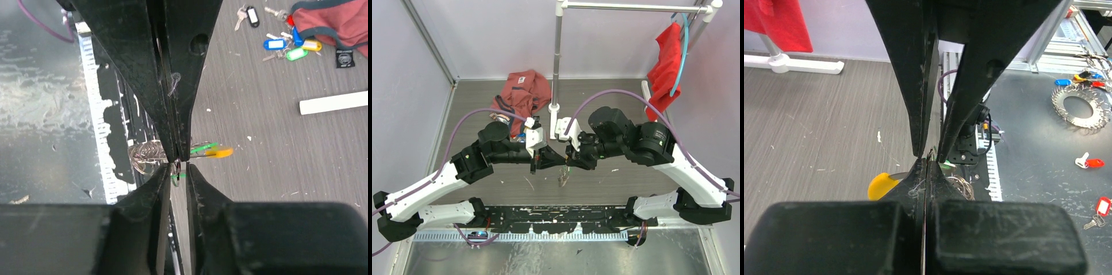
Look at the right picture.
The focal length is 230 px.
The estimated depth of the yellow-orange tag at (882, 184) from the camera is 18.4 centimetres.
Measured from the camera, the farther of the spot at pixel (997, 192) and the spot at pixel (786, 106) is the spot at pixel (786, 106).
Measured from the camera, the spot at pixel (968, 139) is 55.2 centimetres away.
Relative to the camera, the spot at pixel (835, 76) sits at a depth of 65.4 centimetres.
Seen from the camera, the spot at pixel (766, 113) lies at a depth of 56.9 centimetres.
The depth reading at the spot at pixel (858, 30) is 67.9 centimetres.
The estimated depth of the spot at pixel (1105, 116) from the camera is 63.3 centimetres.
